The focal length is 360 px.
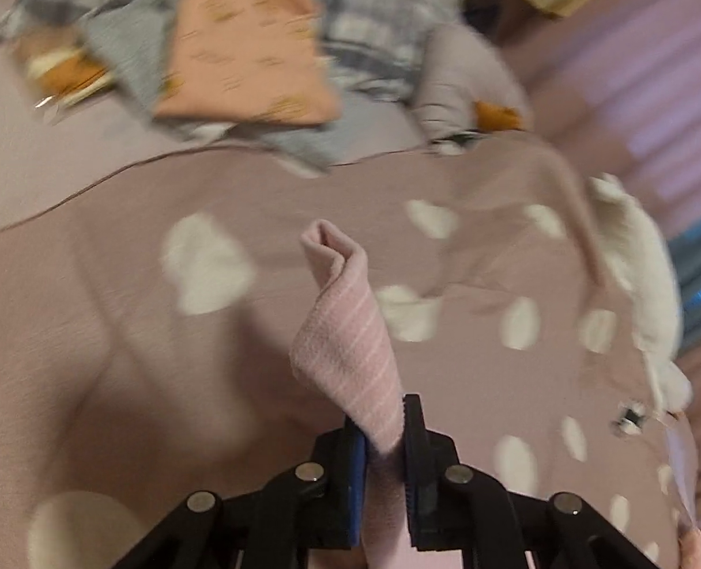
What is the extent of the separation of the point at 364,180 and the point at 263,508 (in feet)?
1.280

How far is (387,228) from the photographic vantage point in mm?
378

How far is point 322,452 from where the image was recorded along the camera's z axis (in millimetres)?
84

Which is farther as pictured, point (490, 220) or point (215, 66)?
point (490, 220)

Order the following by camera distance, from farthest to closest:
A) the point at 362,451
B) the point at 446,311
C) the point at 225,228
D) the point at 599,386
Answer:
the point at 599,386, the point at 446,311, the point at 225,228, the point at 362,451

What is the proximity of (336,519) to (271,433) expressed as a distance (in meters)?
0.130

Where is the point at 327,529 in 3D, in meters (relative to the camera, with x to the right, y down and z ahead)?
(-0.006, 0.048, 0.058)

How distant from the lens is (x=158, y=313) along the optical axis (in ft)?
0.575

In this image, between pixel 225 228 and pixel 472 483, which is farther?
pixel 225 228

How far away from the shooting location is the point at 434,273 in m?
0.375

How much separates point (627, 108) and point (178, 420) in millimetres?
1522

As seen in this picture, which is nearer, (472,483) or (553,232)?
(472,483)

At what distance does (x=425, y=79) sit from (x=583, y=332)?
56.3 cm

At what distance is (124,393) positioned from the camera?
0.467 feet

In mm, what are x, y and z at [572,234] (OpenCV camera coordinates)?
(335, -84, 460)

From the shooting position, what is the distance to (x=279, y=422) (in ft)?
0.612

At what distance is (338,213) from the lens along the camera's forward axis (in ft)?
1.108

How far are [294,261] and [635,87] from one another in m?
1.440

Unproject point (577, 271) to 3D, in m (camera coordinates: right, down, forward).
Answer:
(0.338, -0.026, 0.453)

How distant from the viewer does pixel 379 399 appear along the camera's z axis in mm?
87

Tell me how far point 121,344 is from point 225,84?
9.30 inches

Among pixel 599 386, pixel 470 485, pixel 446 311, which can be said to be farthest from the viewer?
pixel 599 386

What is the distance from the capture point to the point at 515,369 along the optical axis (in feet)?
1.238
